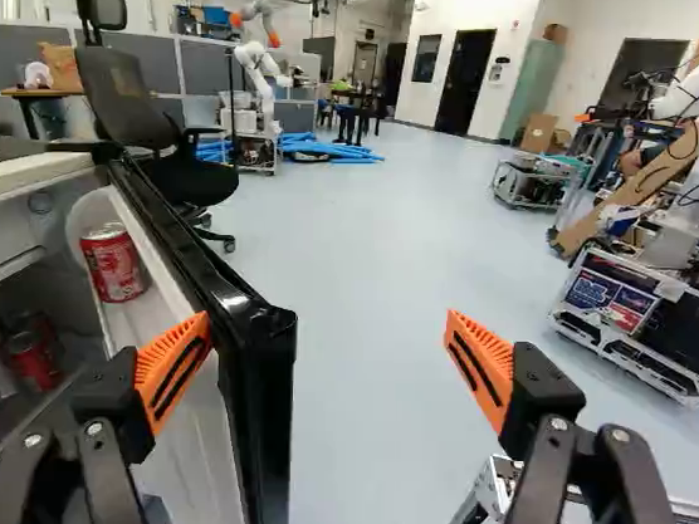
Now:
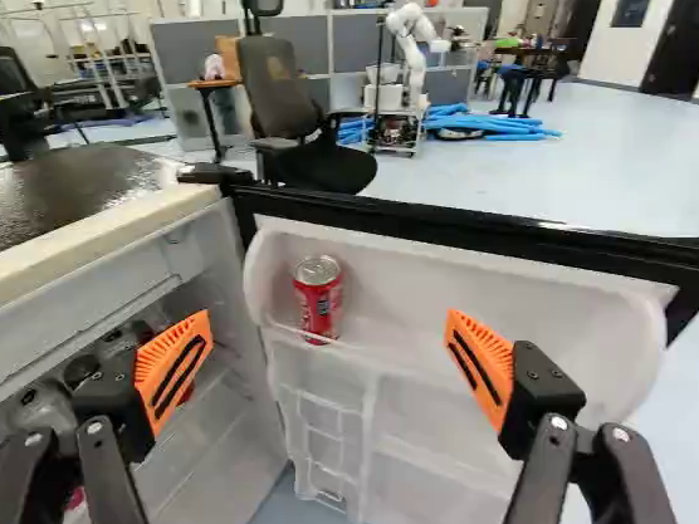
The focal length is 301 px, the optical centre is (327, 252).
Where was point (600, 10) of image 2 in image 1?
[404, 68]
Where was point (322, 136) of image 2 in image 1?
[179, 152]
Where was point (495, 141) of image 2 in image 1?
[338, 163]
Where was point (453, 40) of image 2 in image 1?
[294, 78]
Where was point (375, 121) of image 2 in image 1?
[233, 142]
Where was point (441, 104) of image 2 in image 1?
[293, 132]
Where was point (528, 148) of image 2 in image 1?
[362, 170]
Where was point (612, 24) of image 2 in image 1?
[413, 79]
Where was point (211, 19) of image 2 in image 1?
[34, 25]
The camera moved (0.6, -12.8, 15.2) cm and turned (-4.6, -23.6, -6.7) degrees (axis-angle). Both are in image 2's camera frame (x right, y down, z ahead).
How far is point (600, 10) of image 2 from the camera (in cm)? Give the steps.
Same point in image 1: (404, 68)
Lens distortion: too large to triangulate
Estimated depth ≈ 568.3 cm
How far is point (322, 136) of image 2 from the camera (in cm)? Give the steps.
Same point in image 1: (179, 152)
Lens distortion: small
With the camera's turn undone = (179, 152) rotated by (4.6, 23.6, 6.7) degrees = (324, 127)
Disparity in y = 127 - 136 = -9 px, too small to triangulate
Estimated depth ≈ 167.5 cm
